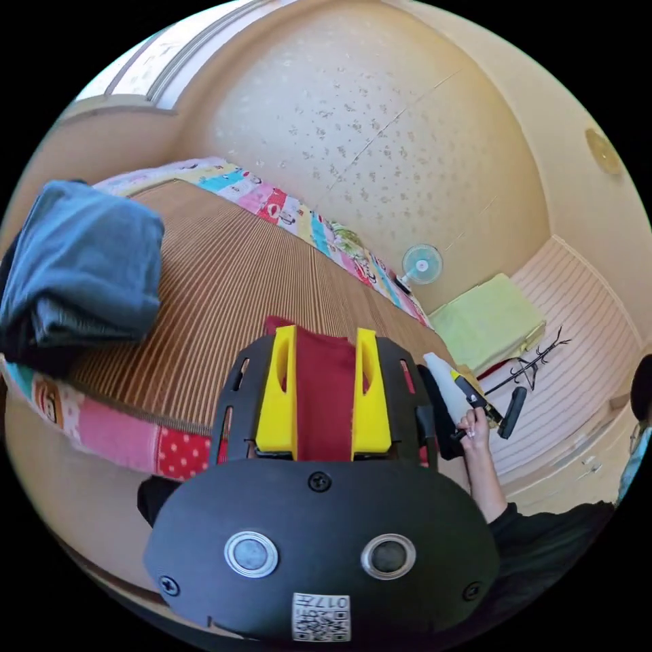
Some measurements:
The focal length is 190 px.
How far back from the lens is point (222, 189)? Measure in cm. Point (222, 189) sits about 75.0 centimetres away.
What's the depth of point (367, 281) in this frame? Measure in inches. 48.6 inches, roughly.
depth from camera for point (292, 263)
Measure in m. About 0.708 metres.
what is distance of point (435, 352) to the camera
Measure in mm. Maybe 1215 millimetres.
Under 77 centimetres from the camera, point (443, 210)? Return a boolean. false
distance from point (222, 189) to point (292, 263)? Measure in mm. Close to 647 millimetres.
